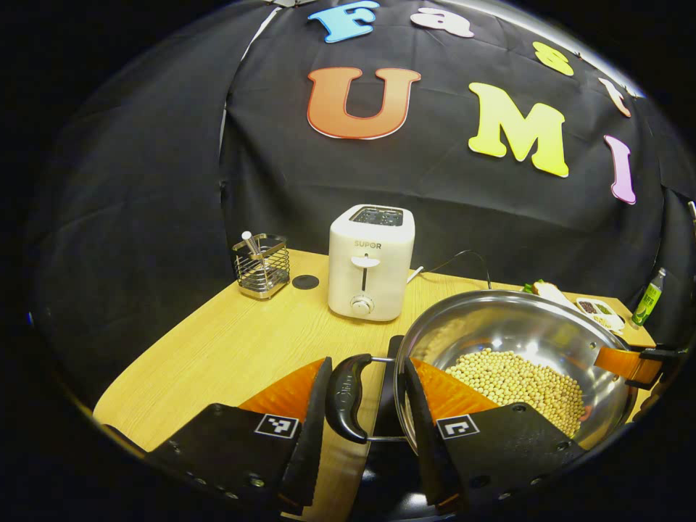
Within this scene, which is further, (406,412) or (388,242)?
(388,242)

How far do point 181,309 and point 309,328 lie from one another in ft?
1.645

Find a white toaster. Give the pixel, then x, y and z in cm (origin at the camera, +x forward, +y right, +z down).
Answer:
(369, 261), at (28.7, 2.7, 0.1)

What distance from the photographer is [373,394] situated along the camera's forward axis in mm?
212

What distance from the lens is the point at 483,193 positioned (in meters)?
0.505

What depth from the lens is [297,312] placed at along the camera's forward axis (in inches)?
13.67

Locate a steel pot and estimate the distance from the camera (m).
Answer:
(492, 322), 0.216 m

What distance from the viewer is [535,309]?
0.203 m

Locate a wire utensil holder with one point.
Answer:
[262,264]

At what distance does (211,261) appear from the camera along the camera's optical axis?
0.603 metres

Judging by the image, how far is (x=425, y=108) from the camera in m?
0.451

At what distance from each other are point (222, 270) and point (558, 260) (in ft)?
3.352

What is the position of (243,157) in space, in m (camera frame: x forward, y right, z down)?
(0.563, -0.313, -0.337)

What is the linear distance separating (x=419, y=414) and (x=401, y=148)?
599 millimetres

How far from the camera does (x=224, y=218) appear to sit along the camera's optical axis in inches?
24.17

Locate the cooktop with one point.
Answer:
(387, 464)

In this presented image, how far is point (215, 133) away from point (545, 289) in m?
0.975

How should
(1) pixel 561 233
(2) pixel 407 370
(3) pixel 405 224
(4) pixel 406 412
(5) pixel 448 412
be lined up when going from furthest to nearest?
1. (1) pixel 561 233
2. (3) pixel 405 224
3. (2) pixel 407 370
4. (4) pixel 406 412
5. (5) pixel 448 412

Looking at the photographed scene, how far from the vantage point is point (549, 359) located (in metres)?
0.176

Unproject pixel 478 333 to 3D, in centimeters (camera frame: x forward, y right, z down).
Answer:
(21.8, 14.5, 9.4)

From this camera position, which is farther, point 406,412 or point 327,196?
point 327,196
